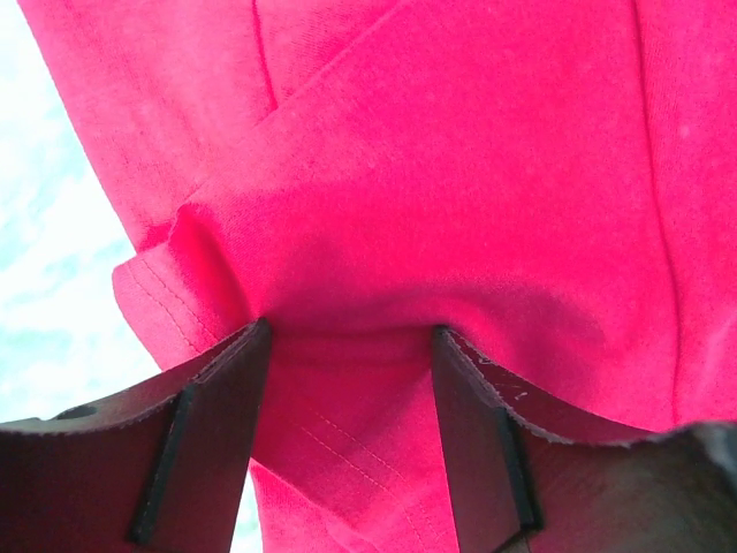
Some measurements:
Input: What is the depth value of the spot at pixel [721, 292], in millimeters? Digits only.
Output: 140
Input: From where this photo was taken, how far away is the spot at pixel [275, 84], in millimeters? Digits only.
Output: 126
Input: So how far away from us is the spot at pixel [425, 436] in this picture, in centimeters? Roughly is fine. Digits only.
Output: 16
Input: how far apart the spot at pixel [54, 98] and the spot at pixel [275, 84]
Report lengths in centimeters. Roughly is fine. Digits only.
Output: 7
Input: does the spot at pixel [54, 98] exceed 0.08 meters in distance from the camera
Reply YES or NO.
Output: YES
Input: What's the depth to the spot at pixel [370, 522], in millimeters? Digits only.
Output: 160
